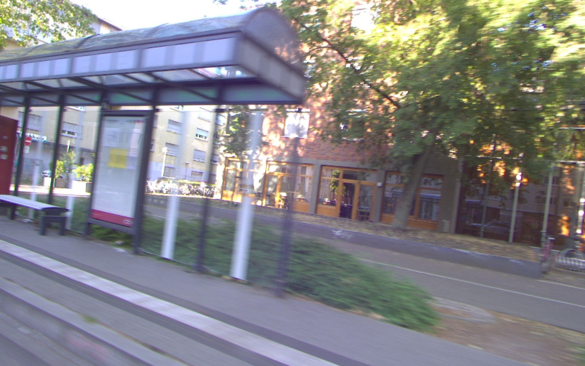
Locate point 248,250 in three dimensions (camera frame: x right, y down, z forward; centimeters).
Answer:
(-65, 96, 561)

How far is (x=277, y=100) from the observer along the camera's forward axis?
479 cm

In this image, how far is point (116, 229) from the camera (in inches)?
233

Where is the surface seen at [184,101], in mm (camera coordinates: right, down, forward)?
(-1575, -1142, 5522)

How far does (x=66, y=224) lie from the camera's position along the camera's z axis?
658 cm

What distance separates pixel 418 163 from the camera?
49.2 ft

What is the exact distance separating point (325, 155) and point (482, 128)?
33.7ft

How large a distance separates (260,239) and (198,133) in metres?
46.9

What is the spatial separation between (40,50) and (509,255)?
482 inches

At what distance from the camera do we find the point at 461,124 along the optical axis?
10.8 meters

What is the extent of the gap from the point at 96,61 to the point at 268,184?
2131 cm

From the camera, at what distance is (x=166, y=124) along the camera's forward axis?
45.7 metres

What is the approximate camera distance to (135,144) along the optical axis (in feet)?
19.4

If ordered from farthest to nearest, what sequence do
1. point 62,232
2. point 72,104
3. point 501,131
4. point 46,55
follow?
point 501,131 > point 72,104 > point 62,232 > point 46,55

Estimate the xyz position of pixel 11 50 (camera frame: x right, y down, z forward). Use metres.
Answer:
(-4.60, -2.07, 6.12)

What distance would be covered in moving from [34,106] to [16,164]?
3.93 feet

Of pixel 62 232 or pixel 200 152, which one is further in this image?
pixel 200 152

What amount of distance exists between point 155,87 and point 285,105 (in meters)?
2.31

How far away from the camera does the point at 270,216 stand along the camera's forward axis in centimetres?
1466

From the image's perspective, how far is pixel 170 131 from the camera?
4629 cm

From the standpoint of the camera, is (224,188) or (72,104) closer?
(72,104)

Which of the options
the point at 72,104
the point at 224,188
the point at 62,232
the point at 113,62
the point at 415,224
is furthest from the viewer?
the point at 224,188

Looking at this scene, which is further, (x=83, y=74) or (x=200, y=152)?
(x=200, y=152)
